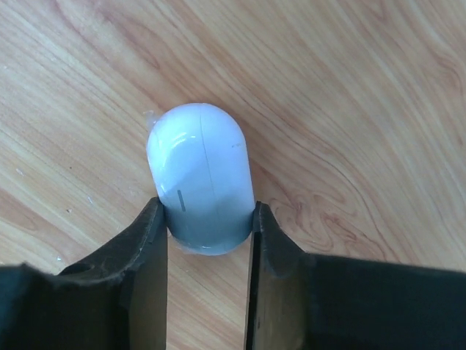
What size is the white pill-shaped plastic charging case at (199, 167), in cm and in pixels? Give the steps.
True size: about 6.3 cm
Edge pixels: (187, 104), (217, 254)
Apparent size = sqrt((217 - 187)^2 + (254 - 104)^2) = 153 px
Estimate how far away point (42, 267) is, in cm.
16.3
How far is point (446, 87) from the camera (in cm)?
13.5
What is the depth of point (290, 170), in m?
0.15
